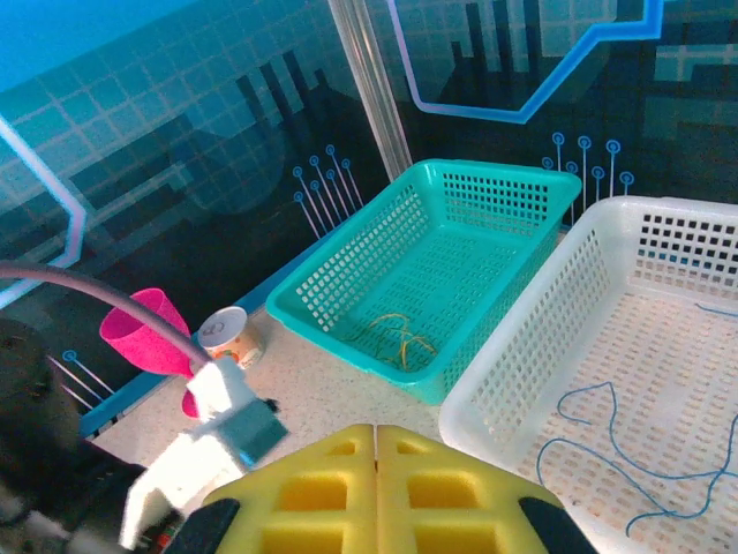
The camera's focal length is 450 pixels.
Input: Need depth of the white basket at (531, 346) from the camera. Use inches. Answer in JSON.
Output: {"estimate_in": 17.0}
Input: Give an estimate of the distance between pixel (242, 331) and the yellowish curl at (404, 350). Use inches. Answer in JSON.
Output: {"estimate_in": 8.7}
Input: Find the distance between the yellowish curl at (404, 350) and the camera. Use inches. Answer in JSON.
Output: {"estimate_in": 22.0}
